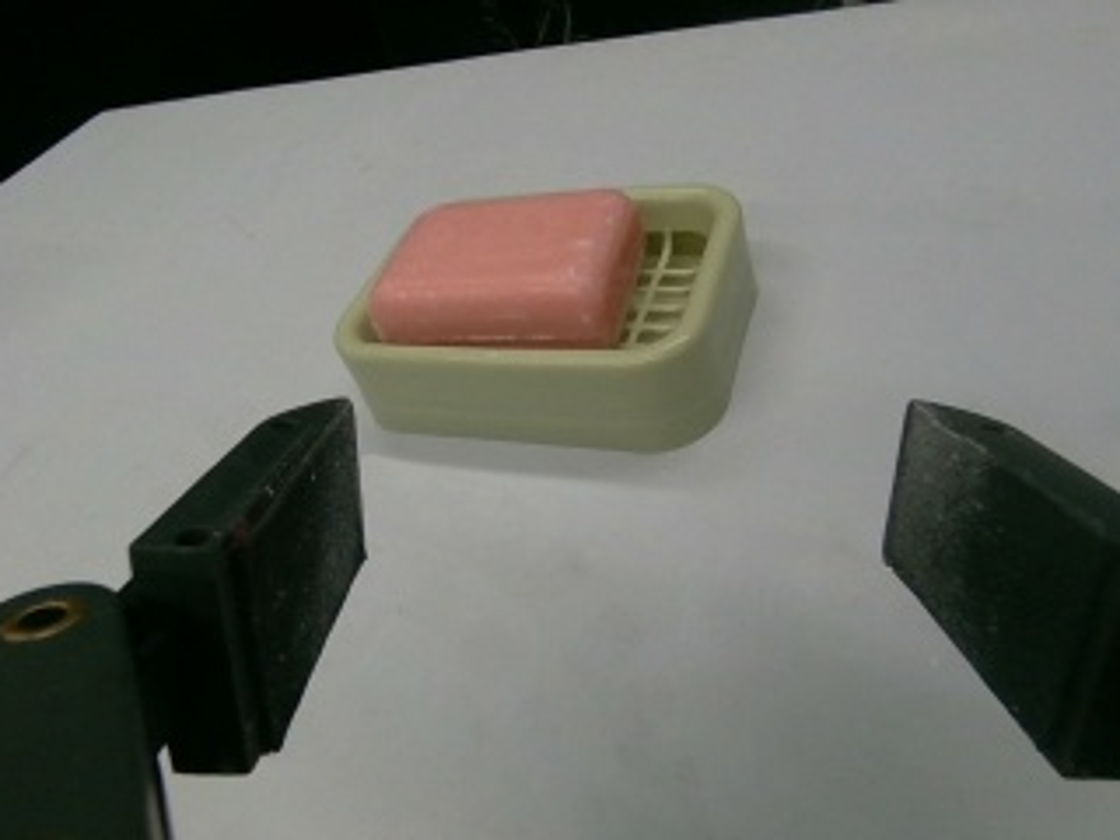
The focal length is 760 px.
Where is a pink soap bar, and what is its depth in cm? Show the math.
Location: (509, 271)
Edge pixels: (386, 267), (638, 267)
Span in pixels = 638 - 386 = 252 px
Real span ≈ 7.6 cm
Distance from the camera = focal length × real span / span in pixels = 760 × 7.6 / 252 = 22.9 cm
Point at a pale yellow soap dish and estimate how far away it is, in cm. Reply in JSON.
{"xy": [631, 393], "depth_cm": 20.1}
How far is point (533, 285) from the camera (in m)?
0.209
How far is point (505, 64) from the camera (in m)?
0.449
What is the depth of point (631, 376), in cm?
19.7
